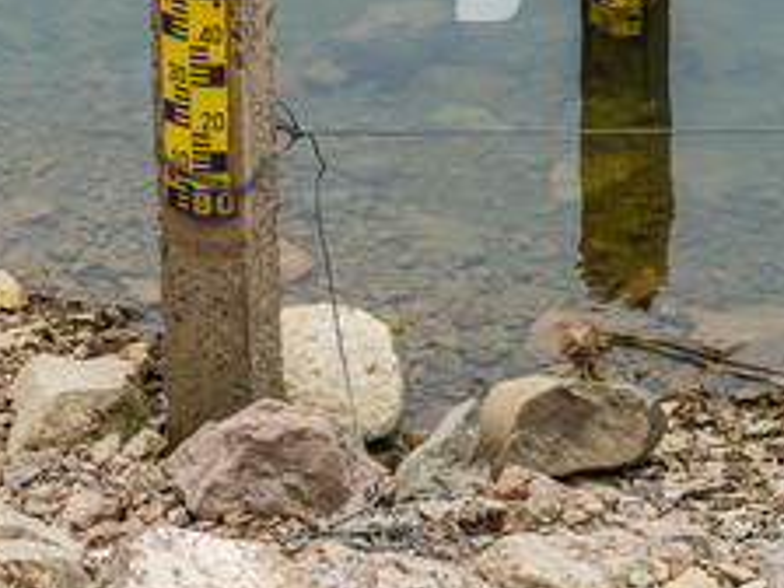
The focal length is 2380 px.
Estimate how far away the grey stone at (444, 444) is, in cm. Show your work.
Endpoints: (480, 409), (395, 499)
Real span ~ 37.5 cm
Span in pixels = sqrt((480 - 395)**2 + (499 - 409)**2) = 124 px
Depth = focal length * real span / span in pixels = 2380 * 37.5 / 124 = 719.8 cm
